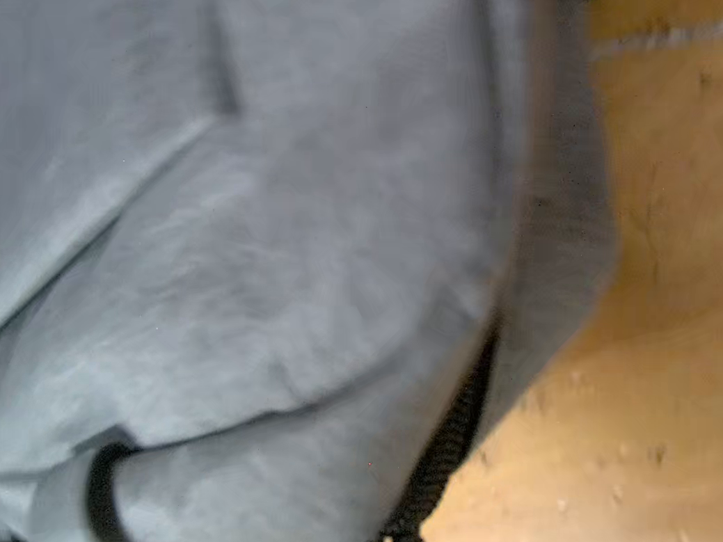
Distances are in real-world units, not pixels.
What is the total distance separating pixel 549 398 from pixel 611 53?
3.69 inches

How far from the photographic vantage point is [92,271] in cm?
9.9

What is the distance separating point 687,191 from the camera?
12.1 cm

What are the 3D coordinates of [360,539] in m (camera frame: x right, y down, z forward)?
(0.000, 0.049, 0.089)

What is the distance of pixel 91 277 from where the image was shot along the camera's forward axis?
9.8 centimetres

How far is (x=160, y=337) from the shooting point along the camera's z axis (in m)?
0.09

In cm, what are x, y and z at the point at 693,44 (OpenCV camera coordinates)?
(8.6, -5.4, 12.2)

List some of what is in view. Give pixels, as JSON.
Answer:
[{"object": "black zipper", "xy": [448, 454]}]

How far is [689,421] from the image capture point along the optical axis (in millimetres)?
118

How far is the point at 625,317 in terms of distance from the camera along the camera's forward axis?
12.7 centimetres

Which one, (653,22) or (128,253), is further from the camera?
(653,22)

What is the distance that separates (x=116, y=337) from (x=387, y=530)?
63 millimetres

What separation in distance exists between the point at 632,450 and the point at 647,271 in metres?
0.05

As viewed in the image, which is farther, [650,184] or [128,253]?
[650,184]

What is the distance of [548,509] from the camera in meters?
0.14

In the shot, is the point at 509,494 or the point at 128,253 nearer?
the point at 128,253

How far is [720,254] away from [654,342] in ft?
0.09

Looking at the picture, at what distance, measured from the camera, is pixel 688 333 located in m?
0.12
